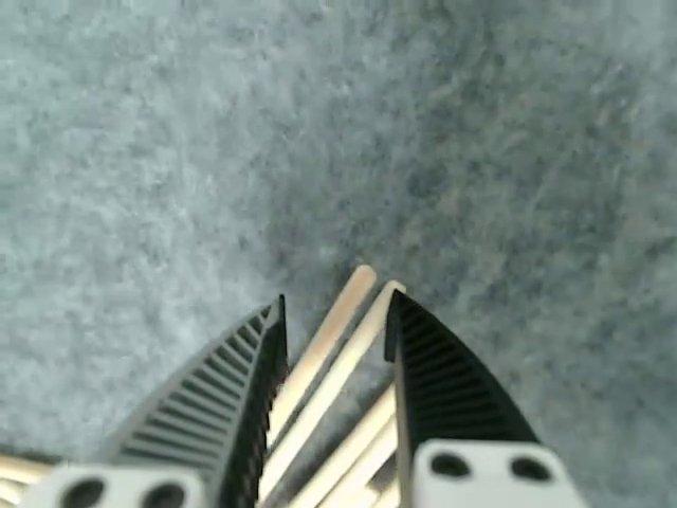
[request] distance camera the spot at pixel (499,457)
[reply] The spot at pixel (499,457) sits about 74mm away.
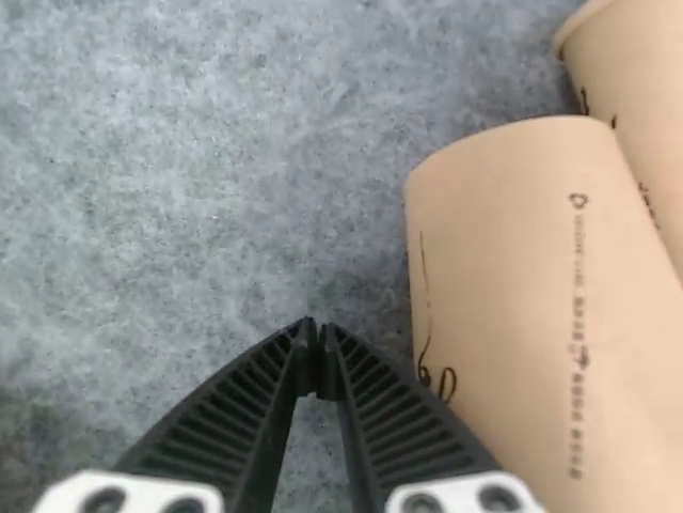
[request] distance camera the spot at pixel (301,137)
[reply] The spot at pixel (301,137) sits about 152mm away.
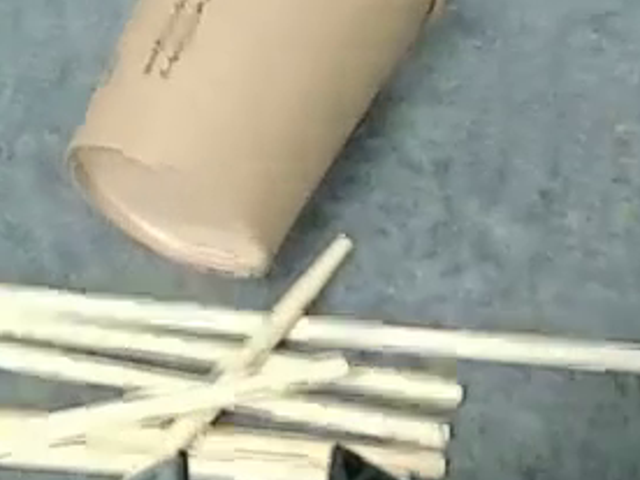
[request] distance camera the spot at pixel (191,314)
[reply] The spot at pixel (191,314) sits about 246mm away.
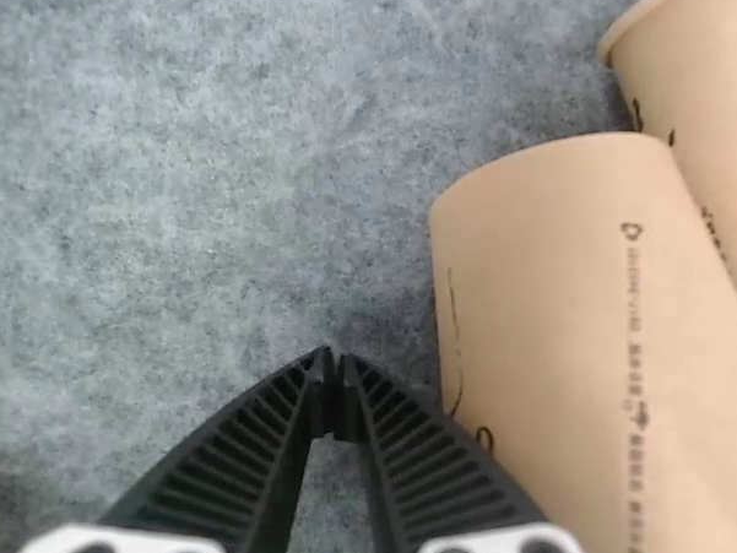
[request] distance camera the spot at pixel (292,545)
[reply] The spot at pixel (292,545) sits about 135mm away.
